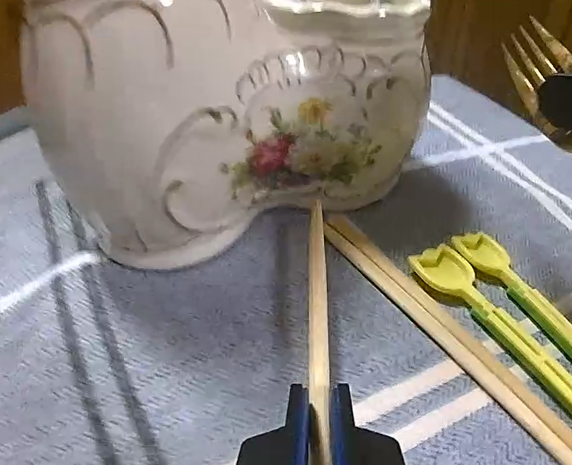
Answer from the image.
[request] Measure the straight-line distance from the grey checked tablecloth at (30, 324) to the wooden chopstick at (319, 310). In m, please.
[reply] about 0.121 m
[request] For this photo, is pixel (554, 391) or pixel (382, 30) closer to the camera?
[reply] pixel (554, 391)
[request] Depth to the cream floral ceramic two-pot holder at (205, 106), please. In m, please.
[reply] about 0.137 m
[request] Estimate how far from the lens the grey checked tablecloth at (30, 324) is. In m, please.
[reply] about 0.163 m
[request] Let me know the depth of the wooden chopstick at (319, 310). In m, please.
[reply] about 0.152 m
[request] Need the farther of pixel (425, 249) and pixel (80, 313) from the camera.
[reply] pixel (425, 249)
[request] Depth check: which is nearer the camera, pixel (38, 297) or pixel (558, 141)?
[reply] pixel (558, 141)
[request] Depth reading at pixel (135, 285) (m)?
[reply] about 0.180 m
